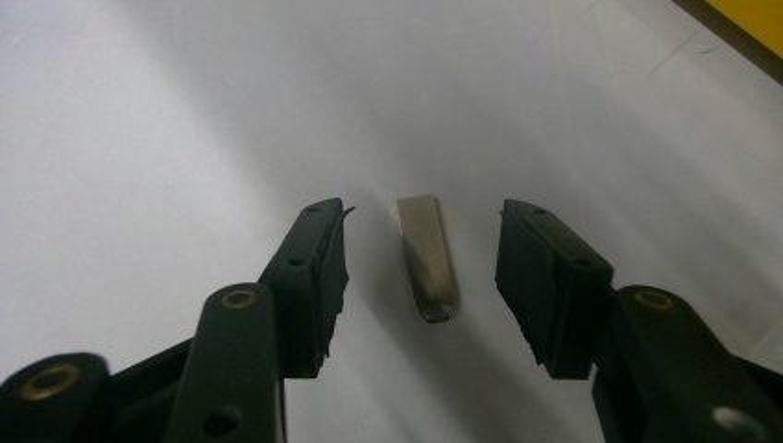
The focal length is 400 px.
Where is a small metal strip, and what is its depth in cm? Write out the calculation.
Pixel: (427, 261)
Edge pixels: (414, 196), (442, 322)
Span in the image = sqrt((442 - 414)^2 + (322 - 196)^2) = 129 px
Physical span: about 4.0 cm
Depth = focal length * physical span / span in the image = 400 * 4.0 / 129 = 12.4 cm
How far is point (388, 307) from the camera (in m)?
0.12
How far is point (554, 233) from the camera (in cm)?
8.2
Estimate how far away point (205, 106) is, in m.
0.14
